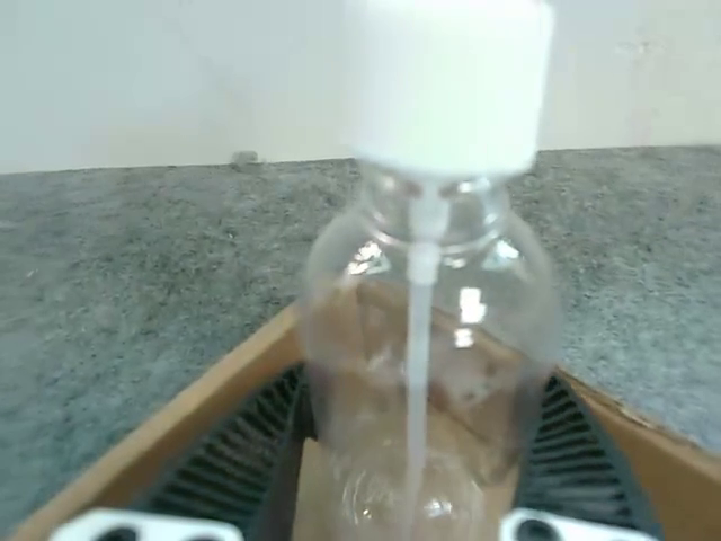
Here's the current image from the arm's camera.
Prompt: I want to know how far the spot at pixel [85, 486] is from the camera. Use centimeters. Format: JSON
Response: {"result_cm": 10.7}

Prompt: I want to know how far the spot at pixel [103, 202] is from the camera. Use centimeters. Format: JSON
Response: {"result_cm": 24.0}

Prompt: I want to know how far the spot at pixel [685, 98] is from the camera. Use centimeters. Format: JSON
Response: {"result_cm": 26.5}

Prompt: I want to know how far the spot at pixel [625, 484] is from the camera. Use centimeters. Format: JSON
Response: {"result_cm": 8.3}

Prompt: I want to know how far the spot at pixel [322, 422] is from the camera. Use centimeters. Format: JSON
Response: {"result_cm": 12.1}

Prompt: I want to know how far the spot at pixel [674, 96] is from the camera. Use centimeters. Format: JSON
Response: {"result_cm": 26.4}

